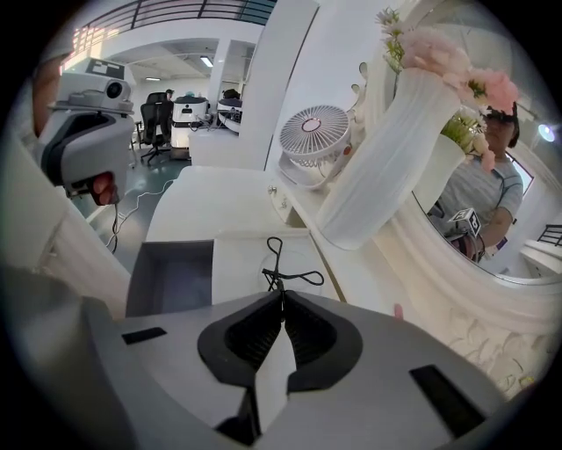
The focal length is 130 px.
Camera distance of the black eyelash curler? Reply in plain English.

0.148m, roughly.

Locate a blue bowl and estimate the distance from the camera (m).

I can't tell, because I don't see any blue bowl.

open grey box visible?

Yes

